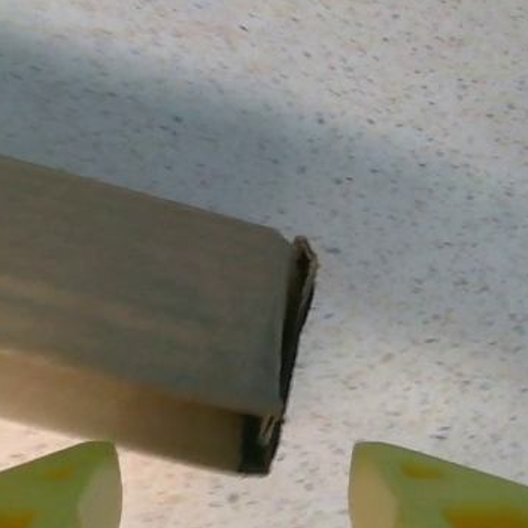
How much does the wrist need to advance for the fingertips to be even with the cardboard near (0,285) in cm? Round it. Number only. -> 3
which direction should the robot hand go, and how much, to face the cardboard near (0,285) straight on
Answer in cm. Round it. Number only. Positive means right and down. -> -5, -2
